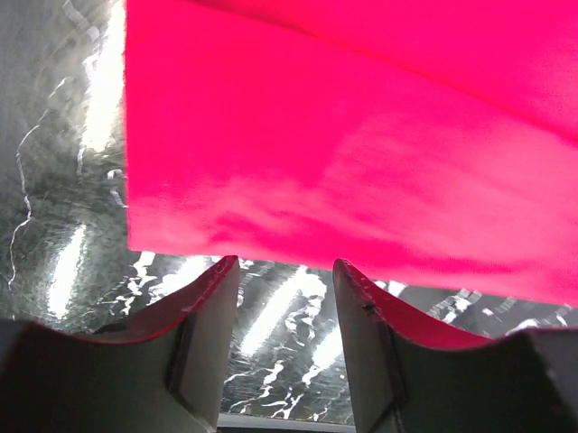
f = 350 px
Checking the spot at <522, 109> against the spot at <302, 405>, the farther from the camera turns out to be the spot at <302, 405>.
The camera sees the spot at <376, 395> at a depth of 79 mm.
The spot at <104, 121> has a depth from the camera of 145 mm.
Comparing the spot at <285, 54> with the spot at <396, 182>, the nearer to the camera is the spot at <285, 54>.
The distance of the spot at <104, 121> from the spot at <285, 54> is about 80 mm.
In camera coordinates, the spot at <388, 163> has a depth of 174 mm.
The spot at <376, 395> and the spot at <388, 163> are 120 mm apart.
